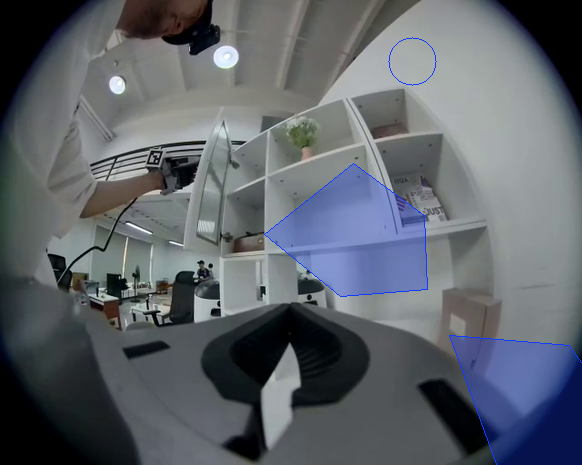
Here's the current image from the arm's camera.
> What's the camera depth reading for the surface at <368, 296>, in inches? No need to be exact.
34 inches.
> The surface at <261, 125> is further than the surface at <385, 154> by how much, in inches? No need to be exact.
96 inches.
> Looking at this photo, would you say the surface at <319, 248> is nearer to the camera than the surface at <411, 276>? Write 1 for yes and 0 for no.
1
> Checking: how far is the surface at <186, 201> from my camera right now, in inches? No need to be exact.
91 inches.
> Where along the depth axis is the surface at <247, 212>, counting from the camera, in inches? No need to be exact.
31 inches.
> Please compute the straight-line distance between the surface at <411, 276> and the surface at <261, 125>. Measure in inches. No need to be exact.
156 inches.
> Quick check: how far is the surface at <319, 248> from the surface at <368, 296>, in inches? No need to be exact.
31 inches.
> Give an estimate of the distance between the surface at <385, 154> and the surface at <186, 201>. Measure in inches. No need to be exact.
123 inches.
